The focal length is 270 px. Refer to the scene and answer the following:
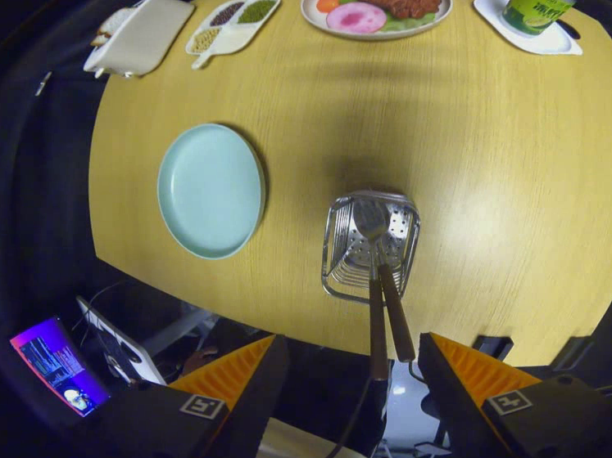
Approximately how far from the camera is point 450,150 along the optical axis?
0.249 metres

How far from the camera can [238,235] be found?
1.225 ft

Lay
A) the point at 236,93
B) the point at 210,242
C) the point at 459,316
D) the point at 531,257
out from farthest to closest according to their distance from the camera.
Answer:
the point at 210,242 > the point at 236,93 > the point at 459,316 > the point at 531,257

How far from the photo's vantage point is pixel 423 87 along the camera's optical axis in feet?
0.792

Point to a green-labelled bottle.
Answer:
(539, 2)

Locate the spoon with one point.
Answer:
(369, 221)

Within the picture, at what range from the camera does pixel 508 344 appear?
24.8 centimetres

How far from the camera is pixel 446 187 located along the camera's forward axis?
0.853ft

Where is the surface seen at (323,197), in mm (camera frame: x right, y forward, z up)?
(20, 317, 43)

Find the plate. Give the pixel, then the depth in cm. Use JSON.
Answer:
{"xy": [210, 190], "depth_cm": 37.2}

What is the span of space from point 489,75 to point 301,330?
474mm

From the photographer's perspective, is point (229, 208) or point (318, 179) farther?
point (229, 208)

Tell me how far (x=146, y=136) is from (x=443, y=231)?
519mm

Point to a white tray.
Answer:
[549, 43]

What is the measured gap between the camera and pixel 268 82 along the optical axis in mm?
306

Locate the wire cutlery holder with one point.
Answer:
[332, 256]

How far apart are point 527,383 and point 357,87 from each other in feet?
1.103

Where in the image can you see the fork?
(396,317)

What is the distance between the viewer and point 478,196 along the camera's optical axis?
0.812ft

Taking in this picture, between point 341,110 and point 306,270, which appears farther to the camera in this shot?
point 306,270

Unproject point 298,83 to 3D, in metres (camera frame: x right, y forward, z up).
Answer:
(-0.018, 0.292, 0.209)

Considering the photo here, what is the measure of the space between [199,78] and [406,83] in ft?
1.037

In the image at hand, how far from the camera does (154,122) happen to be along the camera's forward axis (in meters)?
0.395
